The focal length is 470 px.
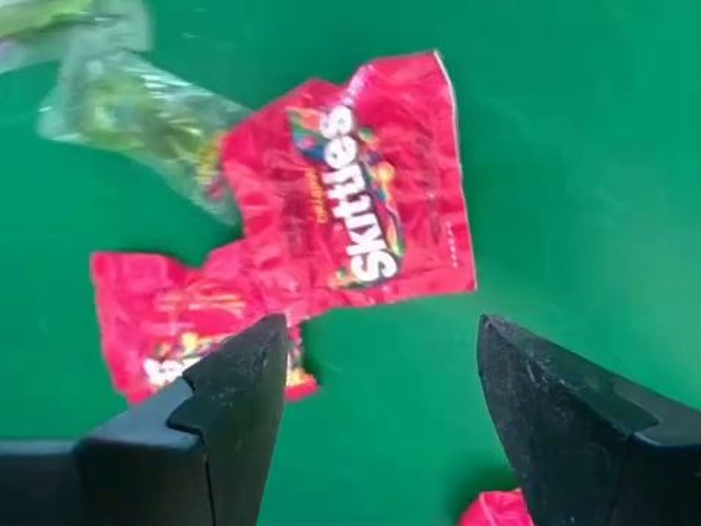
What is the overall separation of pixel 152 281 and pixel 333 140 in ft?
0.279

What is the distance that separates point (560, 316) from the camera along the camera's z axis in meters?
0.168

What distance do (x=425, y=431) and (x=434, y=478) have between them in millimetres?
23

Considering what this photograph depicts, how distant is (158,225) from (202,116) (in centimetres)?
4.4

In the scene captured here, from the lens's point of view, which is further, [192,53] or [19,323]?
[19,323]

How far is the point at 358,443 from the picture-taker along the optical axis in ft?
0.635

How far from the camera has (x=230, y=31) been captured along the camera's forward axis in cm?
15.2

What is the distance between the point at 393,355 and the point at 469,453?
52mm

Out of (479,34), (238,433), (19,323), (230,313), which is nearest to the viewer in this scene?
(238,433)

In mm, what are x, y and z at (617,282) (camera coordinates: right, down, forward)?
(91, 7, 162)

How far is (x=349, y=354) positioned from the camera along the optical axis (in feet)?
0.597

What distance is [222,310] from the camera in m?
0.170

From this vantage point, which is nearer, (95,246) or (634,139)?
(634,139)

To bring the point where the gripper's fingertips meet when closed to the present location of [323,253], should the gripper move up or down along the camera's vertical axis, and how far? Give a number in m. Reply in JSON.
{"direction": "up", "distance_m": 0.021}

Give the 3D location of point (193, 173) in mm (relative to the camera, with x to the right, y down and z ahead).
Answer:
(-54, -31, 164)

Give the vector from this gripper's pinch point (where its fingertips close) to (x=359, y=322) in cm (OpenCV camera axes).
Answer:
(-0.6, 0.4, 6.8)

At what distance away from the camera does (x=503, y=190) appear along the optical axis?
0.158 m

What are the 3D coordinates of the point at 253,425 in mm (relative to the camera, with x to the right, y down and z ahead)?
(-16, 27, 78)

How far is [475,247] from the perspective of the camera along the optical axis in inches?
6.47

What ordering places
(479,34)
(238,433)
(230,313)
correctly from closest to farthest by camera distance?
(238,433)
(479,34)
(230,313)

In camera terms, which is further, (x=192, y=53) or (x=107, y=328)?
(x=107, y=328)

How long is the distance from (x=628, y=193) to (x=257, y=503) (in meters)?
0.143

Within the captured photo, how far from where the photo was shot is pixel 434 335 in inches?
6.92

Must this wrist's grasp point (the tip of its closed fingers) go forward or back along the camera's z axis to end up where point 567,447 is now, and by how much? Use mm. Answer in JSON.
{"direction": "back", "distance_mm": 37}

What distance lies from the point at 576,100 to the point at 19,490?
0.530ft

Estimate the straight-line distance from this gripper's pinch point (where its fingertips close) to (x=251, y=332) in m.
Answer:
0.033

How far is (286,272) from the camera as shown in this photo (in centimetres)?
16.3
